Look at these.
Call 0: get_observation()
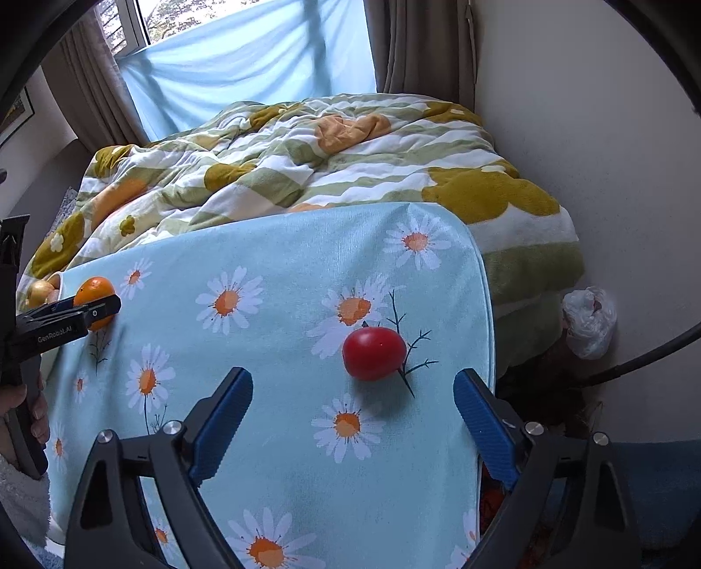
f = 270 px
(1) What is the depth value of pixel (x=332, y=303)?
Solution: Along the camera's viewing axis, pixel (x=332, y=303) is 182 millimeters out.
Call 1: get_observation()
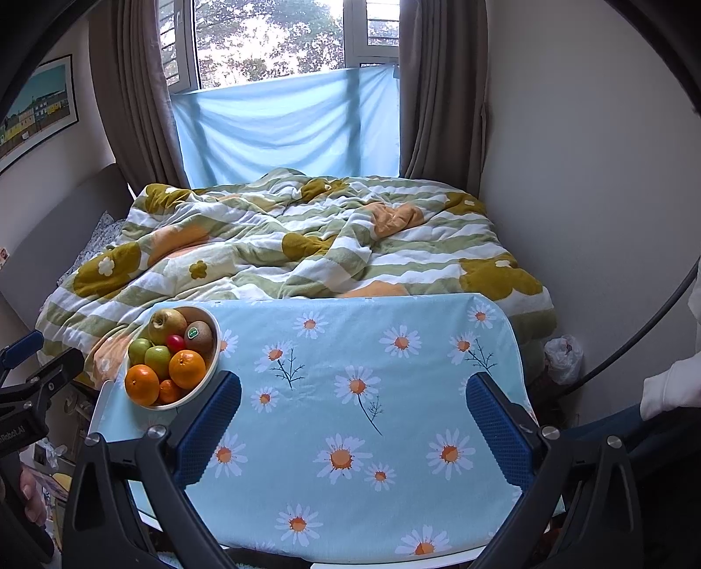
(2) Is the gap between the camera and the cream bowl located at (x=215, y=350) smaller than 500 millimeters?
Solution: Yep.
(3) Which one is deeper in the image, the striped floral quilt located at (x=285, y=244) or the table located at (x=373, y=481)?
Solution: Of the table located at (x=373, y=481) and the striped floral quilt located at (x=285, y=244), the more remote from the camera is the striped floral quilt.
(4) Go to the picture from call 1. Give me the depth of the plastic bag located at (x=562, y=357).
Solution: In camera coordinates, the plastic bag located at (x=562, y=357) has a depth of 622 millimeters.
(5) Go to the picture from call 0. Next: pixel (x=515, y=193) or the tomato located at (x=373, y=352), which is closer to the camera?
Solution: Between the tomato located at (x=373, y=352) and pixel (x=515, y=193), the nearer to the camera turns out to be the tomato located at (x=373, y=352).
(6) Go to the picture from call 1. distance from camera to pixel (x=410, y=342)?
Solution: The estimated depth of pixel (x=410, y=342) from the camera is 400 millimeters.
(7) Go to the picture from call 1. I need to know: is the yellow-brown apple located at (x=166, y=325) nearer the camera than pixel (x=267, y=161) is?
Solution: Yep.
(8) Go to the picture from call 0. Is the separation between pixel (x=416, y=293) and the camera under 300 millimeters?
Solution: Yep.
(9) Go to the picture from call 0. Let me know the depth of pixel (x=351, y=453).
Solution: Pixel (x=351, y=453) has a depth from the camera of 131 millimeters.
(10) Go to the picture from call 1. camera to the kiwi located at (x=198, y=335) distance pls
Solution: The kiwi located at (x=198, y=335) has a depth from the camera of 364 millimeters.
